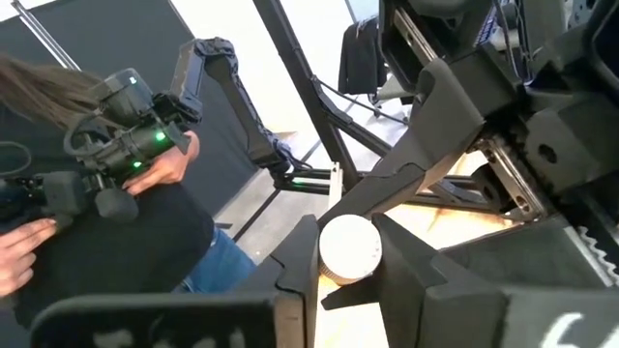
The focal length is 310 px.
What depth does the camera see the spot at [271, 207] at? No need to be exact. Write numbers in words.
two hundred thirty-nine centimetres
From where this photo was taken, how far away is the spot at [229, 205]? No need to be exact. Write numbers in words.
two hundred sixty-eight centimetres
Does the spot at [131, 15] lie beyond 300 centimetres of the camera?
no
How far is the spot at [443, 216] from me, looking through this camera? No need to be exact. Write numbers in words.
fifty-seven centimetres
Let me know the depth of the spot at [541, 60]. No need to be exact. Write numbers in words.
ten centimetres
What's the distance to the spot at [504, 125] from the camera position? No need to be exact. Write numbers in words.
eleven centimetres
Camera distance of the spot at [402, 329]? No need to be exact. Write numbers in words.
seven centimetres
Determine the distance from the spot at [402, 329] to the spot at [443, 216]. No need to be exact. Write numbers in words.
fifty-five centimetres
